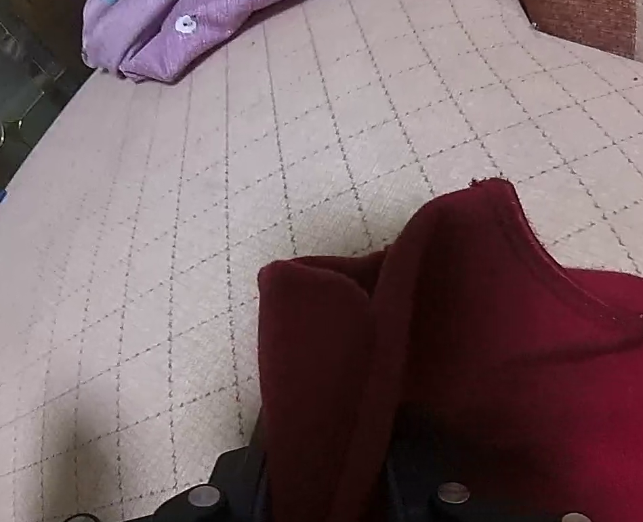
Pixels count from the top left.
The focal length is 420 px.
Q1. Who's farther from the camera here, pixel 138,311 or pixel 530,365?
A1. Pixel 138,311

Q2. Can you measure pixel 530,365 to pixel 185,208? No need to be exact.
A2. 19 cm

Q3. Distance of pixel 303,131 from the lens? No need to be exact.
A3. 23 cm

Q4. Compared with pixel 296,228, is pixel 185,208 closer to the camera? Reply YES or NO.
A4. NO

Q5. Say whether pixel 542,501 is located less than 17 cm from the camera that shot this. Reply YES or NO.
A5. YES

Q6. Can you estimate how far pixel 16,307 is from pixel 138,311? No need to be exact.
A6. 15 cm

